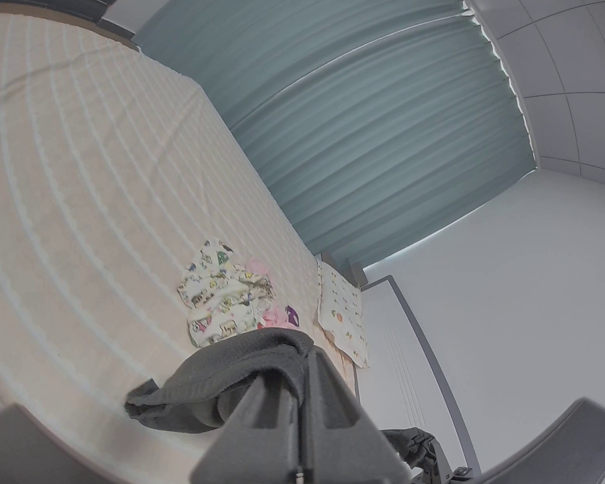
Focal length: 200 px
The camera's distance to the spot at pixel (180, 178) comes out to fifty-six centimetres.
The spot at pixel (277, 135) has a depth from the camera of one hundred fifty-three centimetres.
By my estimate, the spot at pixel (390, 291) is one hundred forty-two centimetres from the camera.
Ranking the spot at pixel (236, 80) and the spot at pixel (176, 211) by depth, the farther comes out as the spot at pixel (236, 80).
